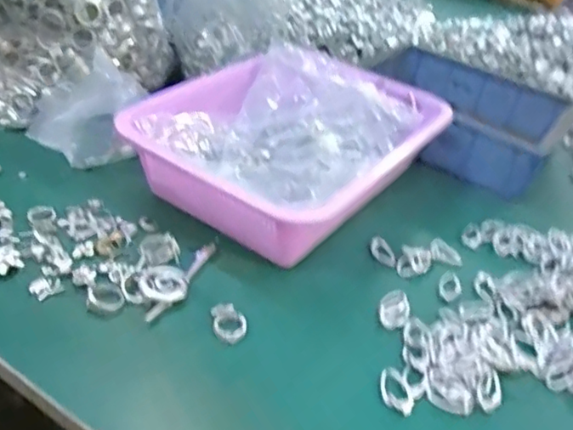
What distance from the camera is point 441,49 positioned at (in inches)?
33.45

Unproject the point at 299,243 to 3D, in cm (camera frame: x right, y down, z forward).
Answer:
(1.1, 2.3, 48.8)

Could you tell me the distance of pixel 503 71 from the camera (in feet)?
2.710

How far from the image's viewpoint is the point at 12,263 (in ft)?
1.515

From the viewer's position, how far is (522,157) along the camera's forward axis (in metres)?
0.628

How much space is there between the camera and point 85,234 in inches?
20.10

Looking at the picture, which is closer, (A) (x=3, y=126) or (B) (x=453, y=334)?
(B) (x=453, y=334)

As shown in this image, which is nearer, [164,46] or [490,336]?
[490,336]

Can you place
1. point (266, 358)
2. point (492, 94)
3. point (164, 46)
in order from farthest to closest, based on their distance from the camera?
point (492, 94) > point (164, 46) > point (266, 358)

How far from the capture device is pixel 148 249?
1.635ft

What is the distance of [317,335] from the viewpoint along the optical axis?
457mm

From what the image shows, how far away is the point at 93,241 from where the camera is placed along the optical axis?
0.503 meters

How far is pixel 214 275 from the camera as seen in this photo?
0.491 m

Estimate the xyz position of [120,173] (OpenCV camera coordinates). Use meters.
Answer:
(-0.164, -0.041, 0.591)

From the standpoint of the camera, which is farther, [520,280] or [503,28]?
[503,28]

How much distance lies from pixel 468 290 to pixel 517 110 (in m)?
0.345

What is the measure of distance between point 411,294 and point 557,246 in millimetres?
172

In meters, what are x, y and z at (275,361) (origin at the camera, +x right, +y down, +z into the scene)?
(-0.008, 0.107, 0.436)

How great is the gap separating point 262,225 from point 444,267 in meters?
0.178

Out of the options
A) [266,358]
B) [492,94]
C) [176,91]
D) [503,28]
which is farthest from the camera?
[503,28]

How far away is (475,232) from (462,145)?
0.111m

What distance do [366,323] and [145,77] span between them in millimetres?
382

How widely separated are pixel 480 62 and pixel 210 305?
57.1 cm
